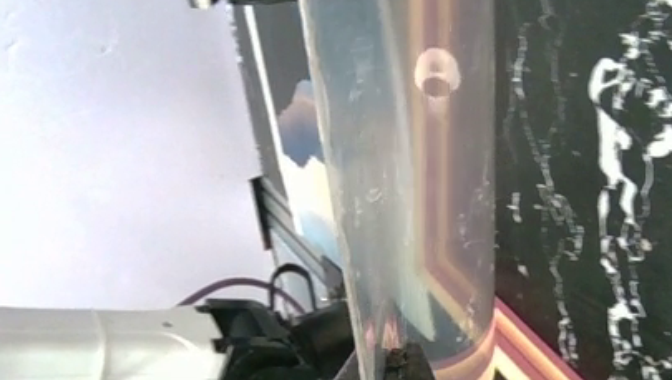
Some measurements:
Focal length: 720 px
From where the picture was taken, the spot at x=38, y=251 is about 80.2 centimeters away.
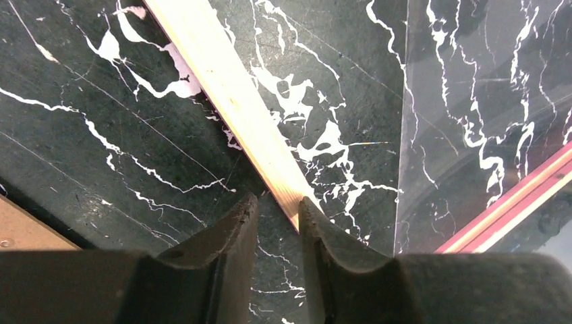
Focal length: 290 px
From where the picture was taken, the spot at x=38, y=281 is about 3.1 centimeters away.
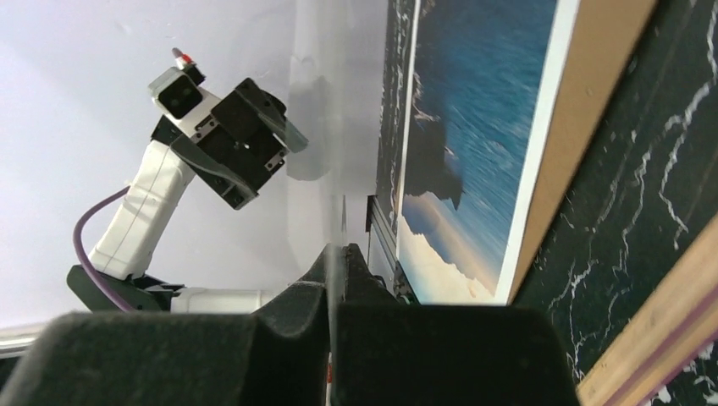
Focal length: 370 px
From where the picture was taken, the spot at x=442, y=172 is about 42.1 centimeters away.
